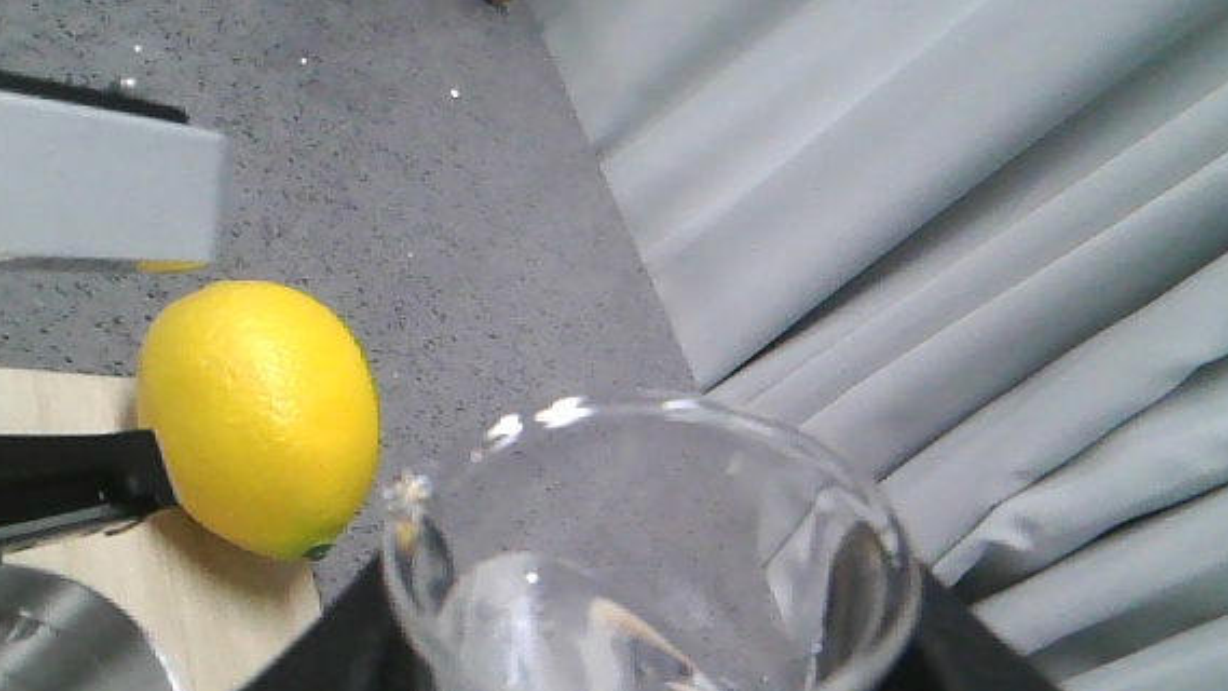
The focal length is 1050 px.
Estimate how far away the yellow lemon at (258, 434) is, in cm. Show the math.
Real size: about 7.9 cm
Opposite edges: (258, 281), (258, 551)
Apparent size = 551 - 281 = 270 px
Distance = focal length * real size / apparent size = 1050 * 7.9 / 270 = 30.7 cm
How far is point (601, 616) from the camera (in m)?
0.132
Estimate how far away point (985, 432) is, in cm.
56.0
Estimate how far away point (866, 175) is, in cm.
62.0
